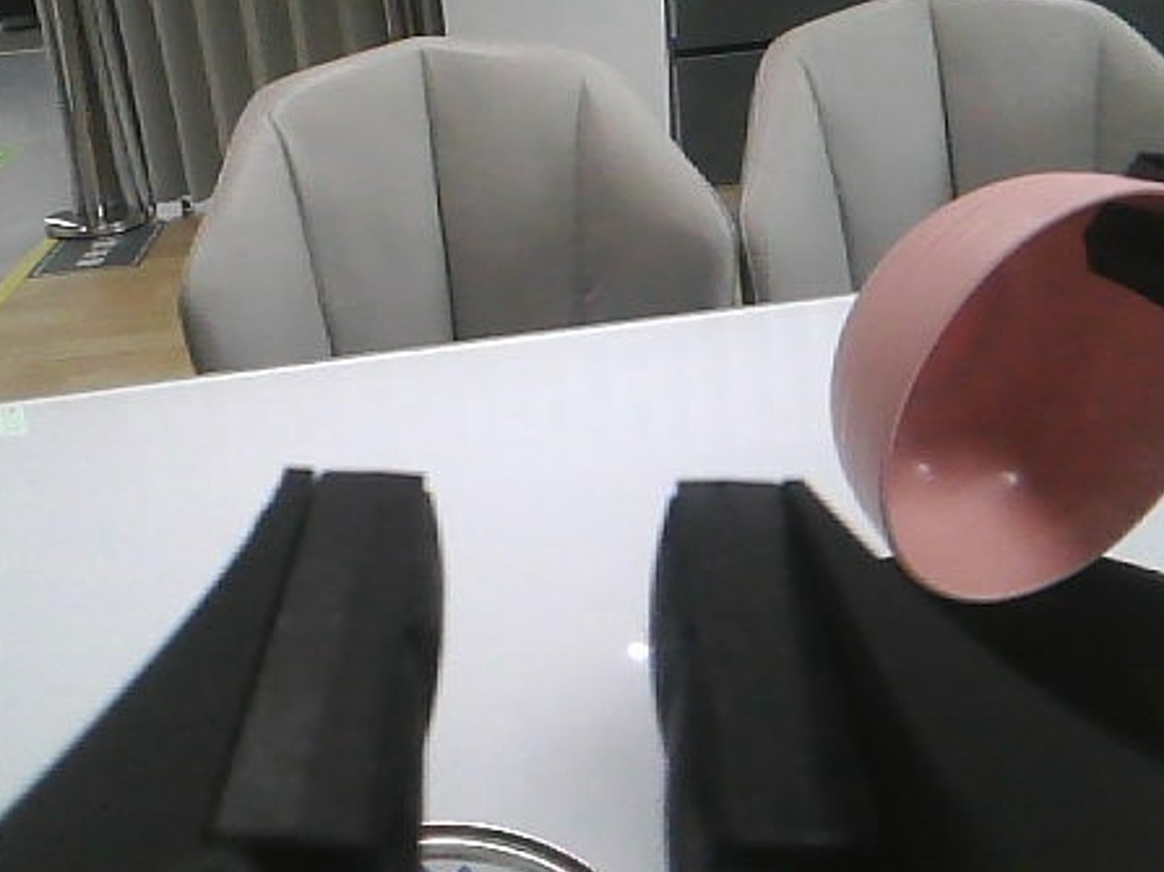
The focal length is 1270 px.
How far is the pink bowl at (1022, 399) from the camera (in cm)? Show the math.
Real size ≈ 12.4 cm
Opposite edges: (1031, 175), (1031, 589)
Size in the image = 589 − 175 = 414 px
Distance = focal length × real size ÷ size in the image = 1270 × 12.4 ÷ 414 = 38.0 cm
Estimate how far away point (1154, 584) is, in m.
0.44
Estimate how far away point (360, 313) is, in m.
1.19
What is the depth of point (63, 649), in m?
0.61
